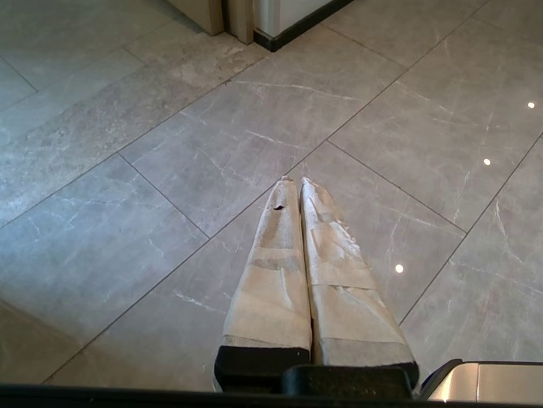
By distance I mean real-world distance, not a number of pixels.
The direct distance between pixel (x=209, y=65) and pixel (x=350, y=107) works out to 473 millimeters.
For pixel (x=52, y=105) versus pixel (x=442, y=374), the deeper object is pixel (x=52, y=105).
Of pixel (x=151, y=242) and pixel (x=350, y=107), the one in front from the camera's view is pixel (x=151, y=242).
